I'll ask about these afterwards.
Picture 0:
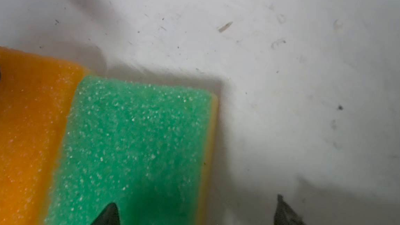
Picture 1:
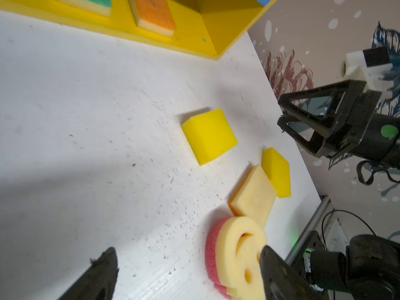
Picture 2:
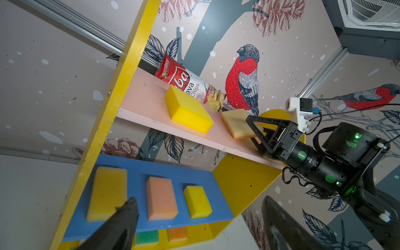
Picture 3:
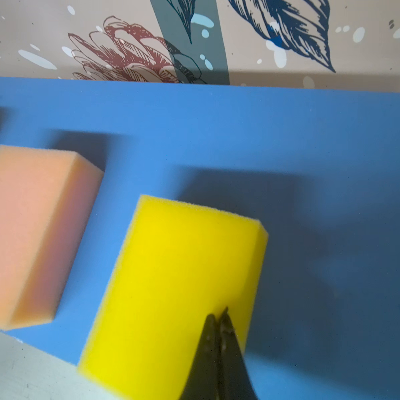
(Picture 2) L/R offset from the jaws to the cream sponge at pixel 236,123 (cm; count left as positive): -9.8
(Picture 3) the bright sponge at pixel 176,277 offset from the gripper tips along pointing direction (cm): 1.7
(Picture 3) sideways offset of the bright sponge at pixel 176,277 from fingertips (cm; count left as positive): +1.8
